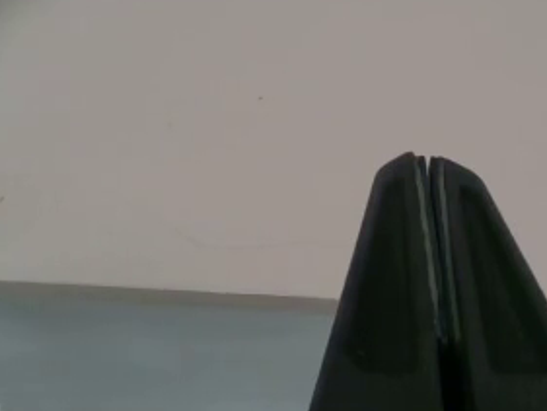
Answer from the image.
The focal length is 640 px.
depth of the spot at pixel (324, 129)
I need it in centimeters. 41.3 centimeters
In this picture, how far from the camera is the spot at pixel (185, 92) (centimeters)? 45.6 centimeters
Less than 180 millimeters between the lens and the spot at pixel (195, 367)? no
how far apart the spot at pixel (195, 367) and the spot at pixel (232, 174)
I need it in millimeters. 142 millimeters
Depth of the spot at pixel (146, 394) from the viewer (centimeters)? 50.5 centimeters
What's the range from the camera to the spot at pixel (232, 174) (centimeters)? 39.9 centimeters
